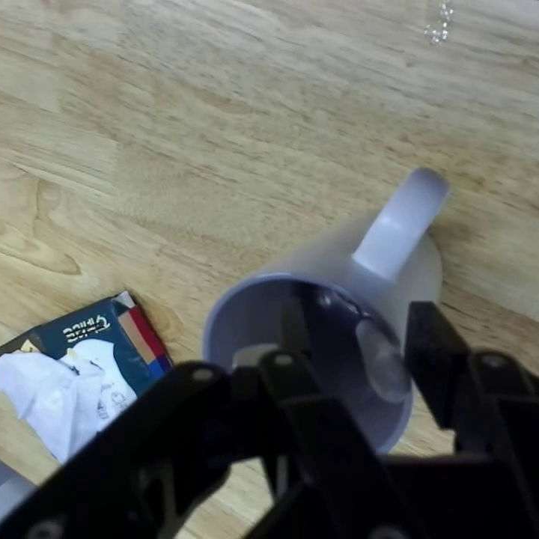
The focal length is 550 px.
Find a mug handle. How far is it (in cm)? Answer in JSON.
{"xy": [403, 219], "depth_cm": 19.7}
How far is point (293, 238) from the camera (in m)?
0.333
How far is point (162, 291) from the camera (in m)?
0.394
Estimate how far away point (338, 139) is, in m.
0.300
